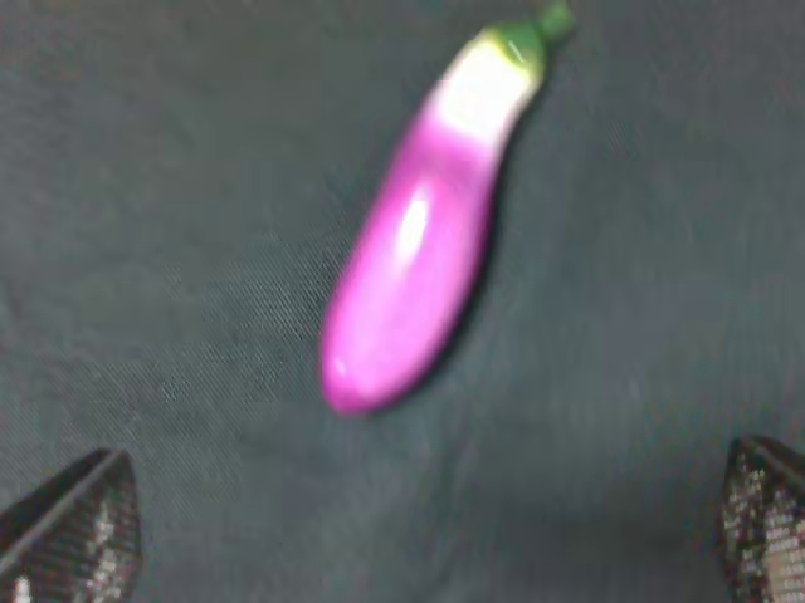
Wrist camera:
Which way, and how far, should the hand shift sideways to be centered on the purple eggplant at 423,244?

right: 1 centimetre

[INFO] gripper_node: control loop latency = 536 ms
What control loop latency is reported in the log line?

536 ms

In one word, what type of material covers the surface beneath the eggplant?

Fabric

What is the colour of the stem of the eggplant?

Green

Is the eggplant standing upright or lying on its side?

Lying on its side

